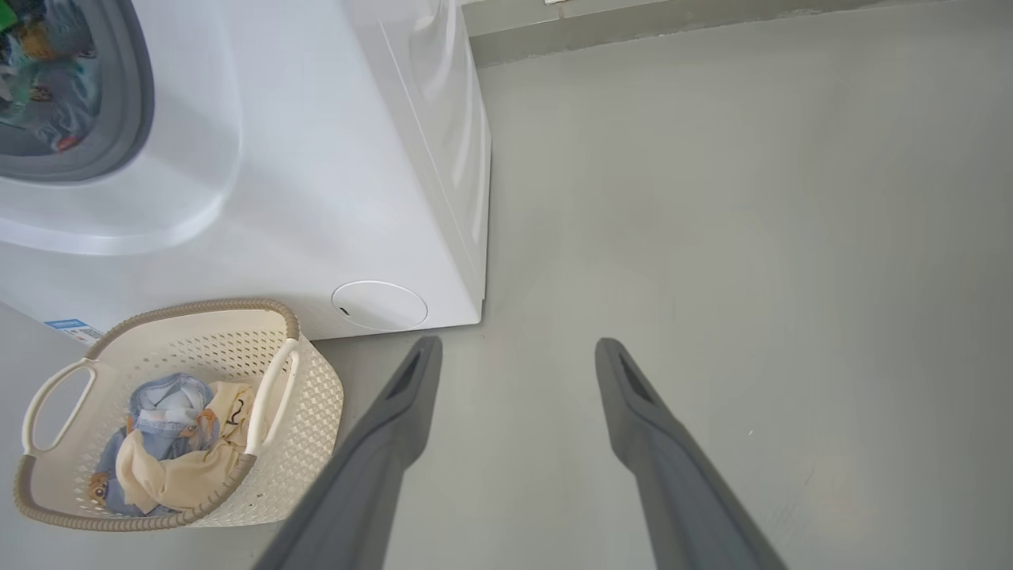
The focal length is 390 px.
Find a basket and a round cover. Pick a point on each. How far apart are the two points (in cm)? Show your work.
Basket: at (199, 310), depth ≈ 41.9 cm
Round cover: at (380, 304), depth ≈ 43.4 cm
Difference across the image ≈ 19.8 cm
Depth difference = 43.4 - 41.9 = 1.5 cm
Total distance = √(difference across the image² + depth difference²) = √(19.8² + 1.5²) = 19.9 cm
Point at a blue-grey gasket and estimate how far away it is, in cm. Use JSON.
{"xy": [119, 95], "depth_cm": 25.3}
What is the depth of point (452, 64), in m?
0.436
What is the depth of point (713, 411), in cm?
37.4
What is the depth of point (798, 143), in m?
0.563
